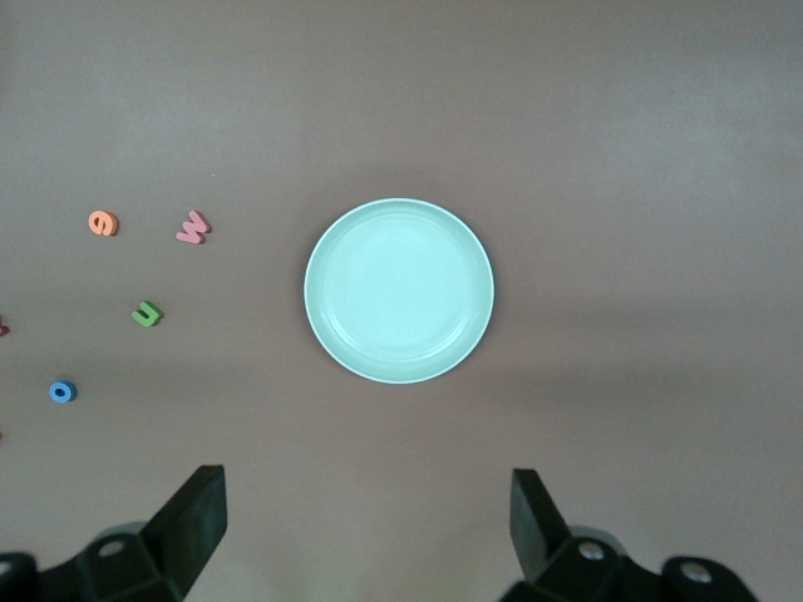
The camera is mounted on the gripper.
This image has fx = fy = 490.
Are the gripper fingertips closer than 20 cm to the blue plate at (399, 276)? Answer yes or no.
no
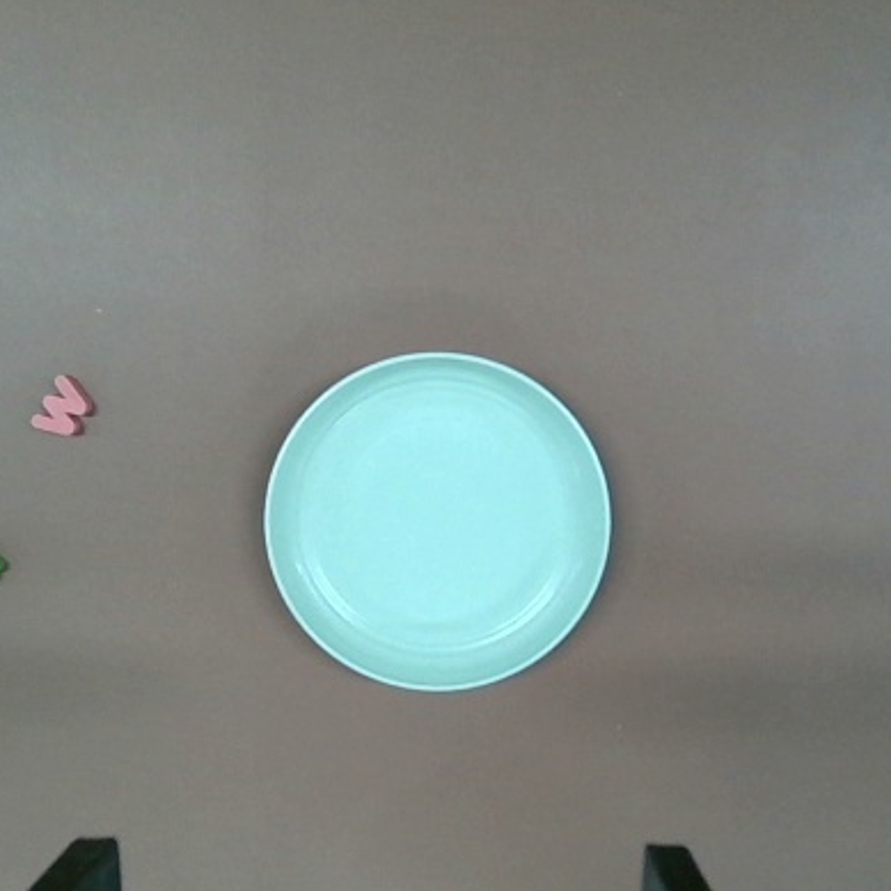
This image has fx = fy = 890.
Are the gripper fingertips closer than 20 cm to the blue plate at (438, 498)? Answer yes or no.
no
